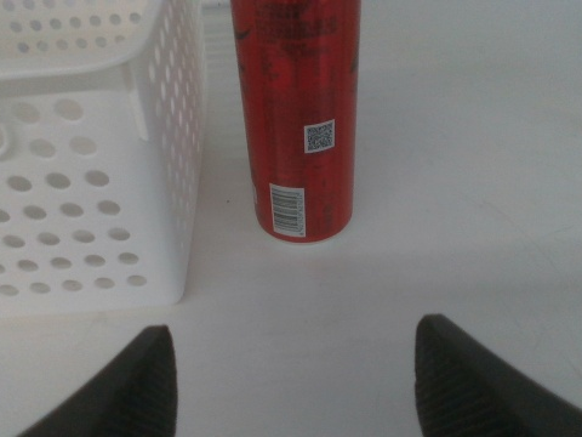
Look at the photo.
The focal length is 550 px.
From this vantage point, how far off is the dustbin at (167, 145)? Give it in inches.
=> about 9.5 inches
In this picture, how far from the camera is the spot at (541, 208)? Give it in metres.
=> about 0.318 metres
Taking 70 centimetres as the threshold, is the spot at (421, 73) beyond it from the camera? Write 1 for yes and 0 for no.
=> 0
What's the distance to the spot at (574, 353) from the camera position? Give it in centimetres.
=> about 24.3 centimetres
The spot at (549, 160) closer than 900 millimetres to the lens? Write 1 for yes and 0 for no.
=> 1
